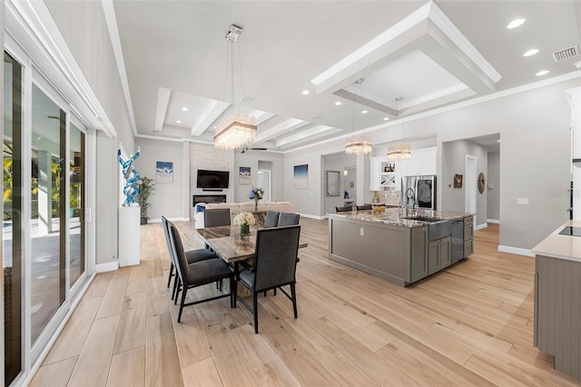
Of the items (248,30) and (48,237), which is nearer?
(48,237)

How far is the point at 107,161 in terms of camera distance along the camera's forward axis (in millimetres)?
3299

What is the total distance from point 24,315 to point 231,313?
1481 mm

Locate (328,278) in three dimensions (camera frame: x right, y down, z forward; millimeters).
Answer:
(535, 1205, 3246)

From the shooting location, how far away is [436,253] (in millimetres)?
3246

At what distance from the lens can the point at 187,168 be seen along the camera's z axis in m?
8.71

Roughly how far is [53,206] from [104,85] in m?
1.49

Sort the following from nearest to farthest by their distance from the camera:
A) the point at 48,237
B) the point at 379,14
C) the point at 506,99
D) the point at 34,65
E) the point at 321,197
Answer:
the point at 34,65
the point at 48,237
the point at 379,14
the point at 506,99
the point at 321,197

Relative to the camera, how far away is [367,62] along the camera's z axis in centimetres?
314

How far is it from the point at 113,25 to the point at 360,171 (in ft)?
22.4

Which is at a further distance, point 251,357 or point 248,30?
point 248,30

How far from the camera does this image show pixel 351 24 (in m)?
2.68

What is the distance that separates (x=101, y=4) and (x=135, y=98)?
2.89 metres

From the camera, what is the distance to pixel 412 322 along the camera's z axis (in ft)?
7.24

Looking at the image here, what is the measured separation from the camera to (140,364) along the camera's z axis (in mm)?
1653

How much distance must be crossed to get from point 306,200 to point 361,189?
3.00 m

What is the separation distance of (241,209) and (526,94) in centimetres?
647

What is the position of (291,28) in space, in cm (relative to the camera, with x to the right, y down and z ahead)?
(2, -198, 274)

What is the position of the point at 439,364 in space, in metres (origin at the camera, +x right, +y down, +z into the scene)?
(1.09, 1.25, 1.67)

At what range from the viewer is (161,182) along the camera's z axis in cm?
855

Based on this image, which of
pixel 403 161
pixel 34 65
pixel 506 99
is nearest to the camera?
pixel 34 65

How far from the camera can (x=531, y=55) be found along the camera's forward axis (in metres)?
3.35

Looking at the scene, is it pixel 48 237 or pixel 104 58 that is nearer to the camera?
pixel 48 237
